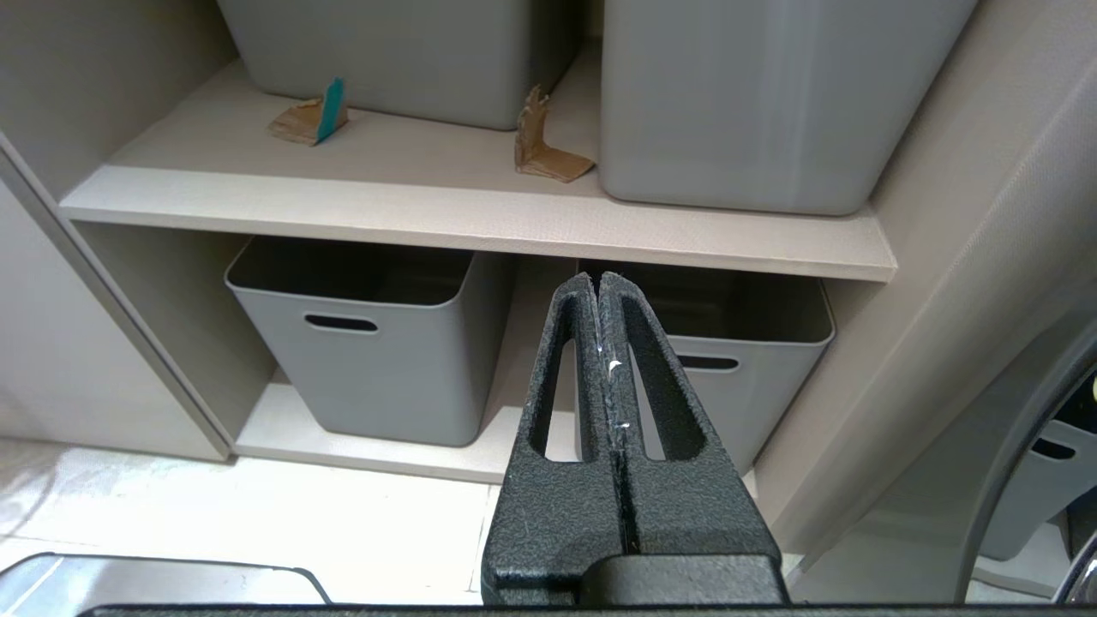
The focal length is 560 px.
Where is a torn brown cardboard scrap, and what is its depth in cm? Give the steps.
Pixel: (546, 161)
Opposite edges: (519, 115), (565, 182)
Apparent size = sqrt((565 - 519)**2 + (182 - 115)**2) = 81 px
True size ~ 7.3 cm
Distance = focal length * true size / apparent size = 560 * 7.3 / 81 = 50.5 cm
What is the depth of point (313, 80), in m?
0.589
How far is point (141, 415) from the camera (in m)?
0.705
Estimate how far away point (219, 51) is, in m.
0.671
